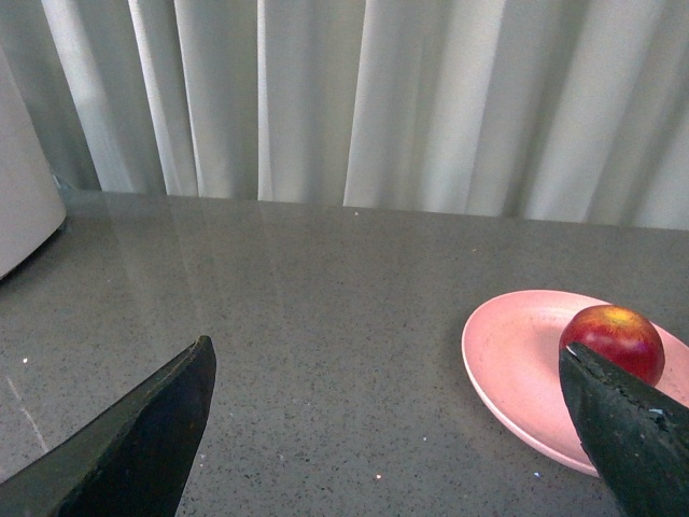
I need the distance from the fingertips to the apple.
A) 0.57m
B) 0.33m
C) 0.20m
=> B
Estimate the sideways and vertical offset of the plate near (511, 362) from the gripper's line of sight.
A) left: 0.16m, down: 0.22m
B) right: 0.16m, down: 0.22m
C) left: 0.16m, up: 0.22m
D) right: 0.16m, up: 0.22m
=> B
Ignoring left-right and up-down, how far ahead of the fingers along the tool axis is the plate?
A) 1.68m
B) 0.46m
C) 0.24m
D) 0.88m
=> C
